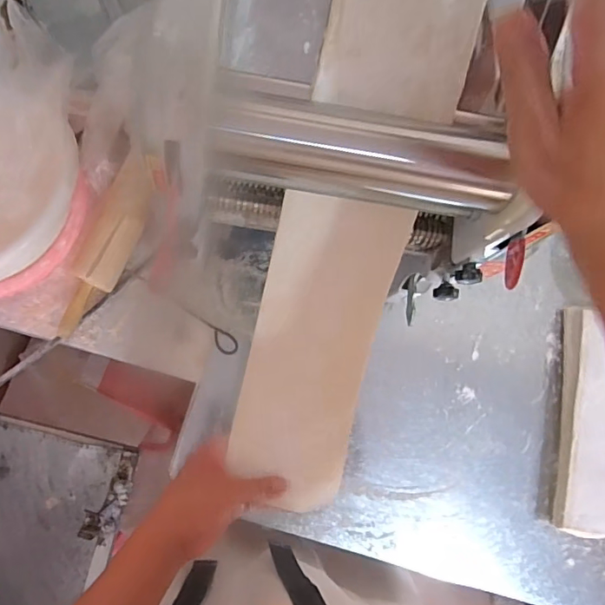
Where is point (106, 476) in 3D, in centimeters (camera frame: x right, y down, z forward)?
(-37.2, 33.2, 85.6)

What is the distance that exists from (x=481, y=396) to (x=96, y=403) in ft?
2.706

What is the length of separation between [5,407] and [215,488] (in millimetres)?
857

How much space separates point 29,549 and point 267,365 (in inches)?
27.13

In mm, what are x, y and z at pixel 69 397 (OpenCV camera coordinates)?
(-554, 228, 1079)

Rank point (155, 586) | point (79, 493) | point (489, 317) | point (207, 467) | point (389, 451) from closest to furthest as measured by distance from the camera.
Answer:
point (155, 586)
point (207, 467)
point (389, 451)
point (489, 317)
point (79, 493)

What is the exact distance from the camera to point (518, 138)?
0.306m

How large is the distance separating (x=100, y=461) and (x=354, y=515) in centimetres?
48.9

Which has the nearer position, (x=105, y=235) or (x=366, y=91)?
(x=366, y=91)

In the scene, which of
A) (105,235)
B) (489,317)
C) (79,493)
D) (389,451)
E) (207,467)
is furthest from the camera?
(79,493)

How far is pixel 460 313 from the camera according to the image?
0.745 m

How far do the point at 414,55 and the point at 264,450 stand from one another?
0.371 metres

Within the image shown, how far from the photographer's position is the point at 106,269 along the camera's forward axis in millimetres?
622

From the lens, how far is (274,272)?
0.505m

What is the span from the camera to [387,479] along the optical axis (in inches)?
26.64

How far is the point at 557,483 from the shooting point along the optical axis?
0.722 m

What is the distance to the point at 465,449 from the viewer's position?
2.355 feet

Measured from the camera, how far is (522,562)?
0.707 m

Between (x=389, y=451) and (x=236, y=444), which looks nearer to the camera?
(x=236, y=444)

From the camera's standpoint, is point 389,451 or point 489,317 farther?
point 489,317

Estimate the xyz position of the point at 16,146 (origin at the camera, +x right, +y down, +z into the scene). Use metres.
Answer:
(-0.333, -0.177, 0.551)

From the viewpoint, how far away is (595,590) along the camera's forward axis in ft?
2.333

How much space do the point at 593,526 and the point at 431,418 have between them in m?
0.254
